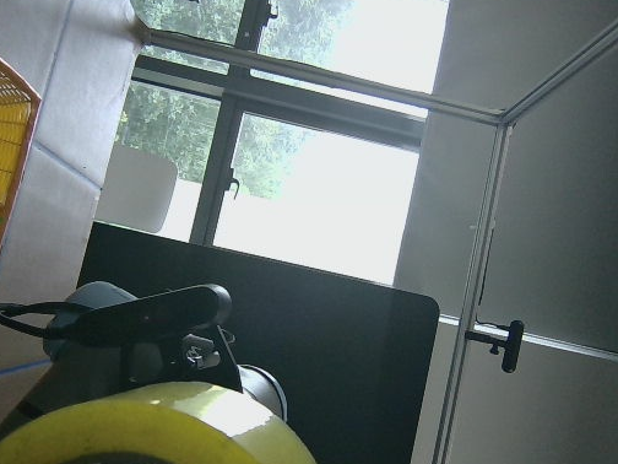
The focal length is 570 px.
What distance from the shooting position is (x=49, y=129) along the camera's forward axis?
101.1 centimetres

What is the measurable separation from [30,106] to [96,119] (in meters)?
0.450

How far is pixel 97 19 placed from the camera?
112.3 centimetres

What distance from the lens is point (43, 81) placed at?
0.955 m

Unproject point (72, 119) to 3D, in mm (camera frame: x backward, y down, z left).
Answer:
(-1107, -216, 454)

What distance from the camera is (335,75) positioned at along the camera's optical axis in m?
1.394

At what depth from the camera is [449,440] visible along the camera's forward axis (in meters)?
1.296

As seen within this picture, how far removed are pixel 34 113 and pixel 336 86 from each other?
76.9 centimetres

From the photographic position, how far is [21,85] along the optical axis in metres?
0.750

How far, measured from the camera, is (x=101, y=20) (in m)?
1.145

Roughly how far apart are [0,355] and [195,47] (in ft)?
2.667

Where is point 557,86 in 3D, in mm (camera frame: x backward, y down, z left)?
(-1198, -300, -513)

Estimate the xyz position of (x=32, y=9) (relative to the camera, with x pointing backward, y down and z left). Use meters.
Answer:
(-0.872, -0.335, 0.417)

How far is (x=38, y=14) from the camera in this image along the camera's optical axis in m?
0.892

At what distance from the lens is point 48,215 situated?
108.7 centimetres
